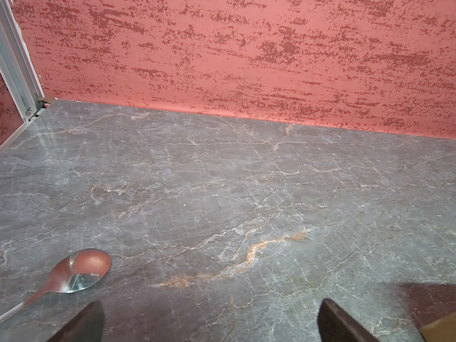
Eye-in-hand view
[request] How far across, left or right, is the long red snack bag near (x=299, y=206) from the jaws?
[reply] I can't see the long red snack bag here.
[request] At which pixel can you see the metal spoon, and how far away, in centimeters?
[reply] (x=77, y=271), 18.5 centimetres
